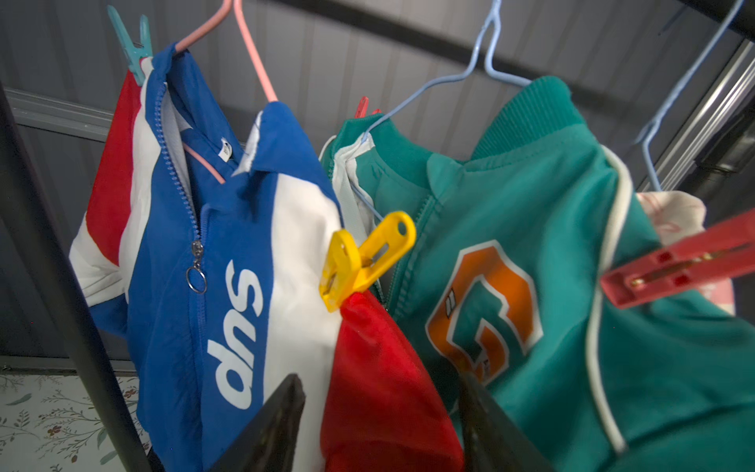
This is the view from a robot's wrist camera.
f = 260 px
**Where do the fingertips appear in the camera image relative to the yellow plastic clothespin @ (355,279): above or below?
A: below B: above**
A

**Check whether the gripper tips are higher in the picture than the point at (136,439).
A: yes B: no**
A

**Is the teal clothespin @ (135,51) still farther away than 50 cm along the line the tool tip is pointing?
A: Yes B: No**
B

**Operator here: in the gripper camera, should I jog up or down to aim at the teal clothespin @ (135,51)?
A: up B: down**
A

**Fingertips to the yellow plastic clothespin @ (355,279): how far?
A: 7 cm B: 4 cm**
B

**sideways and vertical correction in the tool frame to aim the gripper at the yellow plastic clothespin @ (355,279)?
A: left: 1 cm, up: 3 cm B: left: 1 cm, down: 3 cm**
A

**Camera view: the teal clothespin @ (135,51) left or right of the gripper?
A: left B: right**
A

